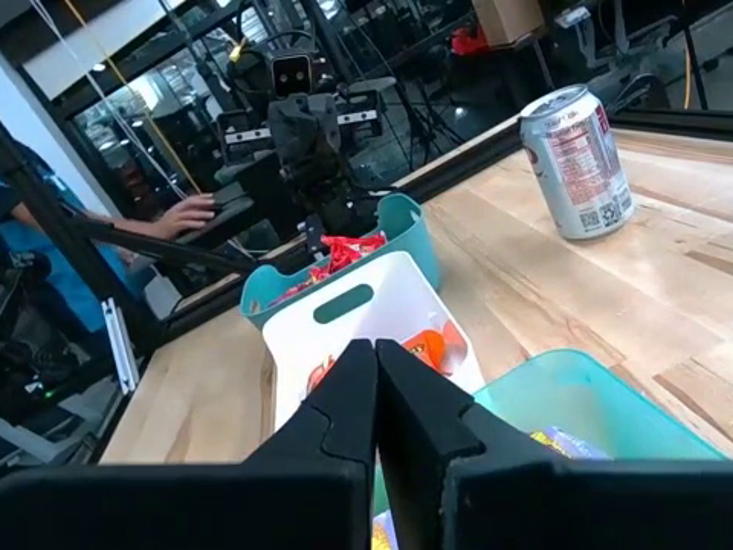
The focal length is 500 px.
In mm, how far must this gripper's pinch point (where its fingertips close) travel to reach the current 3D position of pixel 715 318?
293

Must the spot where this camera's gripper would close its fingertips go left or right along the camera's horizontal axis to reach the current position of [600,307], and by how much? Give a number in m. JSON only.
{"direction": "right", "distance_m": 0.167}

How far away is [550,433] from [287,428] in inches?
8.13

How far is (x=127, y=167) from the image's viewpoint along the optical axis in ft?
11.69

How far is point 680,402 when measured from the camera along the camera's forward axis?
27.7 cm

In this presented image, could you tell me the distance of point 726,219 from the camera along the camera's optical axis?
390 millimetres

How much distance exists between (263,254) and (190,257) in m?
0.23

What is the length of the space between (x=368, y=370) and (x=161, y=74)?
4062 millimetres

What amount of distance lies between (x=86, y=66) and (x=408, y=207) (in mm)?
3864

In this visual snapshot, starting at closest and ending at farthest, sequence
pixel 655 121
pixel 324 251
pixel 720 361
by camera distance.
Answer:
pixel 720 361, pixel 655 121, pixel 324 251

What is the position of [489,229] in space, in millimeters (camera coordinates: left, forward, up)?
(-137, 570, 51)

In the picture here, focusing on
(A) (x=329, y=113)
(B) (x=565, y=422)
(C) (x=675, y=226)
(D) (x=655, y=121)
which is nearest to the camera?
(B) (x=565, y=422)

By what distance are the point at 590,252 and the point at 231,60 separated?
45.7cm

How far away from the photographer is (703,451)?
18.6cm

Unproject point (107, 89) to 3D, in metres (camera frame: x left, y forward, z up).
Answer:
(1.933, 3.551, 1.385)

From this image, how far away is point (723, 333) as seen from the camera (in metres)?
0.30

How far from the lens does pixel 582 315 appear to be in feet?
1.23

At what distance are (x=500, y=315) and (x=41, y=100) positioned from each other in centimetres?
406.6

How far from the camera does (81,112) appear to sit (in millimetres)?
3488

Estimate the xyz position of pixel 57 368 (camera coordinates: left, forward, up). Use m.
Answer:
(0.543, 0.828, -0.165)

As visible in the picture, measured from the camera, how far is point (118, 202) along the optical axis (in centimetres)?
357.8

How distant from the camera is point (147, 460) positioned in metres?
0.49

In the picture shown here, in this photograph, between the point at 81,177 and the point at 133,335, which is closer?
the point at 133,335

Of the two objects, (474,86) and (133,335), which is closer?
(133,335)

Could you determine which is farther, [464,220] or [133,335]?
[133,335]

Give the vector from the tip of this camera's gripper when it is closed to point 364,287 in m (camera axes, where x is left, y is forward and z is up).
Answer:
(0.006, 0.323, 0.007)

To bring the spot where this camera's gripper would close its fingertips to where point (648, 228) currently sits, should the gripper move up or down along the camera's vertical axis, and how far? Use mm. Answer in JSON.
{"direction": "up", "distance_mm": 58}
